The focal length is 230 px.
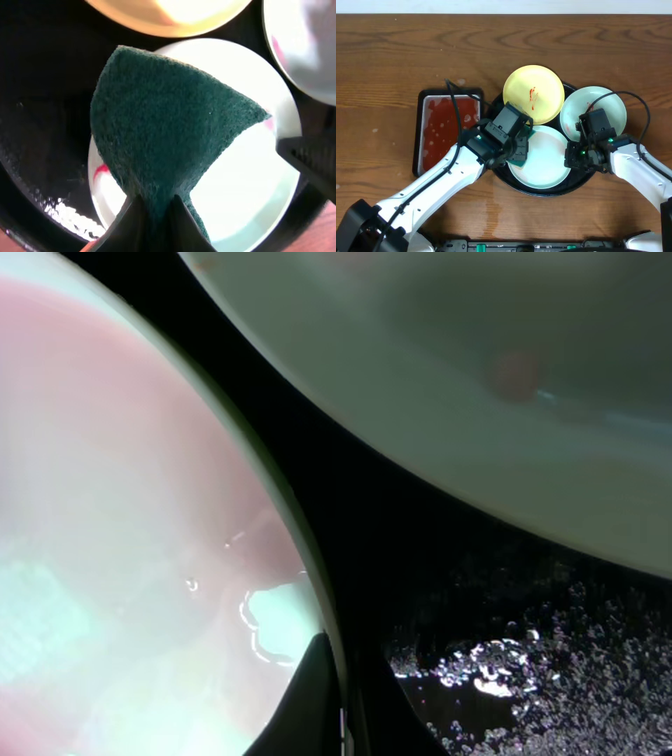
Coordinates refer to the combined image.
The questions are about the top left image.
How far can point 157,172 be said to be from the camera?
0.285 feet

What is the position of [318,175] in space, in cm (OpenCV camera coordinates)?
(11.6, 3.9, 18.0)

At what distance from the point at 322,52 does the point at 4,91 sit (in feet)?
0.910

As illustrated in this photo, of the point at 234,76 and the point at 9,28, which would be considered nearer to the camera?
the point at 9,28

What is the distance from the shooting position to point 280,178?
0.738ft

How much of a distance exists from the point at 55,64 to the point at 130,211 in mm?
128

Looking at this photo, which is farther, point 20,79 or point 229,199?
point 229,199

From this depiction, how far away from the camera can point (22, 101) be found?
0.151m

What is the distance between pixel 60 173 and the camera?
16.3 centimetres

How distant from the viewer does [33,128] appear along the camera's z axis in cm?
15.5

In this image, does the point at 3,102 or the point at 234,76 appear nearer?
the point at 3,102

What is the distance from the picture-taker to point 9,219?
14.7 cm

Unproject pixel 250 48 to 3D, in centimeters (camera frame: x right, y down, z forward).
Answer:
(7.4, -7.0, 20.6)

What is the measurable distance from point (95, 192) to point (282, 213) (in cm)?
17.3

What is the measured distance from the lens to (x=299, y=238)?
0.253m

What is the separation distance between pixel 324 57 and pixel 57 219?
281 millimetres

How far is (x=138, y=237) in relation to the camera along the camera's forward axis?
63 millimetres

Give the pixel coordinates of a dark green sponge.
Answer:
[169, 126]
